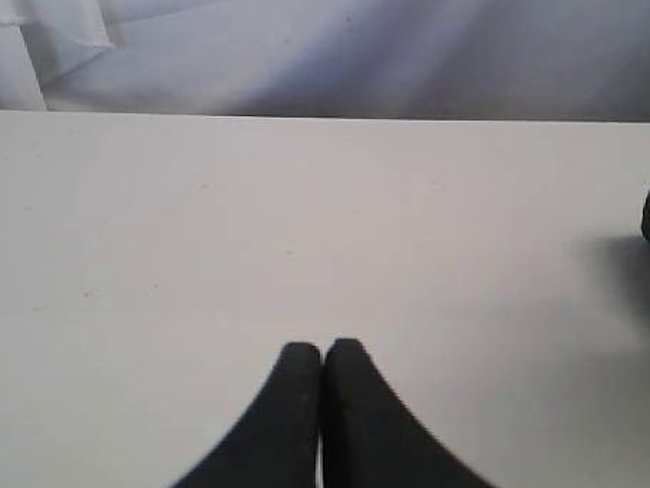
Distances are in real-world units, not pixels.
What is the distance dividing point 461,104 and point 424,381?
56.1 cm

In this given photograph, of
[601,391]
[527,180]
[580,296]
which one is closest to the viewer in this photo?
[601,391]

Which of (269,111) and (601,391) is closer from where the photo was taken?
(601,391)

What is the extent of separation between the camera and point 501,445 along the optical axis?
35.0 centimetres

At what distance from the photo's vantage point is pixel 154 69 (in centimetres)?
83.3

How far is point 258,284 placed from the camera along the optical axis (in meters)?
0.458

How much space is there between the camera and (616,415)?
0.369 metres

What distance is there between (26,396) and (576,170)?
1.499 ft

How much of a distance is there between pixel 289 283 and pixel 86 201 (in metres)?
0.191

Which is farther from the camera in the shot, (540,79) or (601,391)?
(540,79)

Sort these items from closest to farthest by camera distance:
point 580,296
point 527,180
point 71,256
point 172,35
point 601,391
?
point 601,391
point 580,296
point 71,256
point 527,180
point 172,35

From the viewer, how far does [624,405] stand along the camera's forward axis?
374 millimetres

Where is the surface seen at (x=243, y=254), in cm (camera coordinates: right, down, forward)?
(-5.7, 0.7, 48.7)

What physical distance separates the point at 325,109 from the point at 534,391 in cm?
54.5

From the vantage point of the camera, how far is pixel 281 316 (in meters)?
0.432

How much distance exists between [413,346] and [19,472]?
0.701 feet

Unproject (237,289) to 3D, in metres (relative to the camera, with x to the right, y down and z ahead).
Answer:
(-0.056, 0.029, 0.454)

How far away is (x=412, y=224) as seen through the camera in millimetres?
523

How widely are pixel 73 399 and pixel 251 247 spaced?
16.6cm

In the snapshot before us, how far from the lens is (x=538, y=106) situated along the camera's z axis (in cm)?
88.4

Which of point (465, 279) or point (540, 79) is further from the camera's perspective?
point (540, 79)

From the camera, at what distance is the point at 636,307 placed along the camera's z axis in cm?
44.4

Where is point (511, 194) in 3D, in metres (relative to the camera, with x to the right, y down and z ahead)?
(0.148, -0.040, 0.564)
